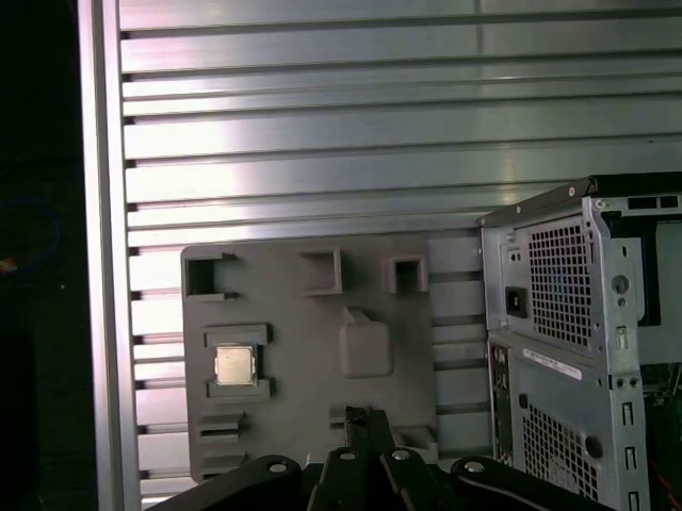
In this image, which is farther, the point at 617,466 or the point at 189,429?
the point at 189,429

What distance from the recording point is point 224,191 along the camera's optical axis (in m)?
0.382

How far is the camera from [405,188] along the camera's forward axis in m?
0.386

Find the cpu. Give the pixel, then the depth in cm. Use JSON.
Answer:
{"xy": [236, 365], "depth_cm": 35.7}

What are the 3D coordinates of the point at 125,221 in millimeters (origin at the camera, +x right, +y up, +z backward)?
(-196, 35, -380)

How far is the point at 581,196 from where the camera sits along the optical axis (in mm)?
224

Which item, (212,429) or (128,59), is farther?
(128,59)

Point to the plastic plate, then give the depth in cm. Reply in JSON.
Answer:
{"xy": [299, 341], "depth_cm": 37.3}

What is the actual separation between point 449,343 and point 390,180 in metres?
0.158

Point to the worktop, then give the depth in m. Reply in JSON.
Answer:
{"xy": [321, 160], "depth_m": 0.385}

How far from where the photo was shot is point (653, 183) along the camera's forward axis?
0.217 metres

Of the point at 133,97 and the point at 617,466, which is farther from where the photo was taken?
the point at 133,97

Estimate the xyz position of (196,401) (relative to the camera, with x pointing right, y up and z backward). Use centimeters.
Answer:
(-12.7, -12.4, -36.7)

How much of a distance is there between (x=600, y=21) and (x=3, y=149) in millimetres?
1470

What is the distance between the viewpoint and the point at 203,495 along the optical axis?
0.090 metres

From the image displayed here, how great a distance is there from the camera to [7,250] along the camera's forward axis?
120.7cm

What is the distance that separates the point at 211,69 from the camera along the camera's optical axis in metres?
0.388

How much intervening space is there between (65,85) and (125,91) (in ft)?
3.575

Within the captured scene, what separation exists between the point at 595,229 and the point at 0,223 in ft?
4.921

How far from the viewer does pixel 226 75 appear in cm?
38.6
